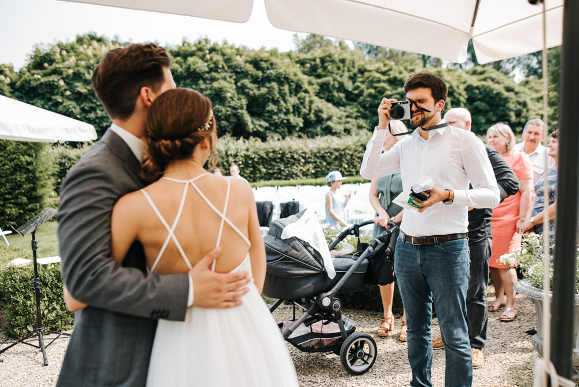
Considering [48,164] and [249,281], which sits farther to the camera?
[48,164]

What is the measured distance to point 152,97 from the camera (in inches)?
52.3

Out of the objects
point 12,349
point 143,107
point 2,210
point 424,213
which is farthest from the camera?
point 2,210

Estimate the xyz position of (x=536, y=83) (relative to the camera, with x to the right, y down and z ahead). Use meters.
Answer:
(19.62, -8.76, 31.84)

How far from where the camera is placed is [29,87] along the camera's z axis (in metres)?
25.2

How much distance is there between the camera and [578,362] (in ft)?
9.96

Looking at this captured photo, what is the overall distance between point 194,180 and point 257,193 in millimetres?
8729

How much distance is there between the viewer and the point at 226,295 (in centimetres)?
128

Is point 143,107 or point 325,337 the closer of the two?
point 143,107

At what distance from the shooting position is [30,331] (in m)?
4.70

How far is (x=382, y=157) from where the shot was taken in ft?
9.52

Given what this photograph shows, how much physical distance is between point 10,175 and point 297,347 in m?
11.3

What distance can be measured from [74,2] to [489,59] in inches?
102

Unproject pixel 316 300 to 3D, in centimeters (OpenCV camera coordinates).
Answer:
(23, 91, 338)

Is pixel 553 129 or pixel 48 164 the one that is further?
pixel 48 164

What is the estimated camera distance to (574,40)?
3.14 ft

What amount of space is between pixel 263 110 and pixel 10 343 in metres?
26.7

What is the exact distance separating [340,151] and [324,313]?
1914 cm

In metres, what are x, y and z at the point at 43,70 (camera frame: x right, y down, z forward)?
(-15.70, -7.82, 25.61)

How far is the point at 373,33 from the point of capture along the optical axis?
2539mm

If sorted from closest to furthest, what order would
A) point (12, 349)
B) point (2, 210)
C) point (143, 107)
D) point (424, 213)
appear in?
1. point (143, 107)
2. point (424, 213)
3. point (12, 349)
4. point (2, 210)

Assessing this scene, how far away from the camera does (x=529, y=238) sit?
12.4ft

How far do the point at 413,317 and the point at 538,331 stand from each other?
137 centimetres
